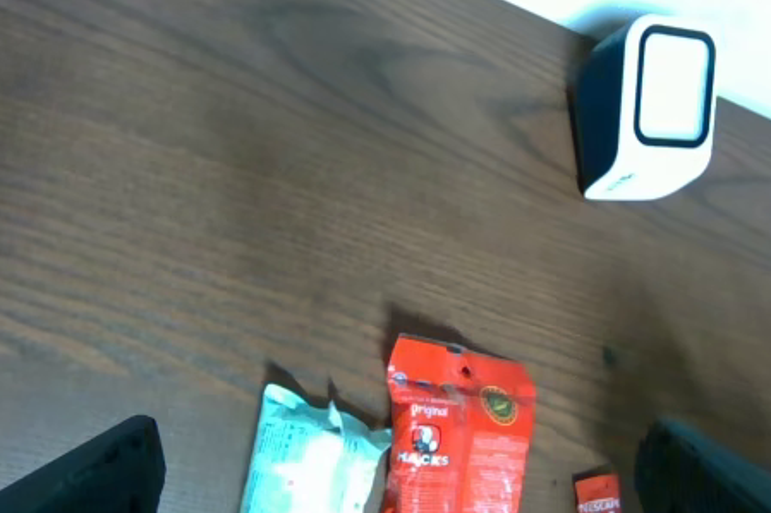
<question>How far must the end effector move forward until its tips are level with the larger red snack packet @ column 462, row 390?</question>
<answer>20.9 cm</answer>
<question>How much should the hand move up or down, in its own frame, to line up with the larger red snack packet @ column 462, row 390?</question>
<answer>16.3 cm down</answer>
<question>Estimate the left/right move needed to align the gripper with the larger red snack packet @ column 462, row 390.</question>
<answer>4.3 cm right</answer>
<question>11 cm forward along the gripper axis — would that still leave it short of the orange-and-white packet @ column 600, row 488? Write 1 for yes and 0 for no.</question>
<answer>1</answer>
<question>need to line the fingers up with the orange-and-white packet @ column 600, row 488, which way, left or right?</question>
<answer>right</answer>
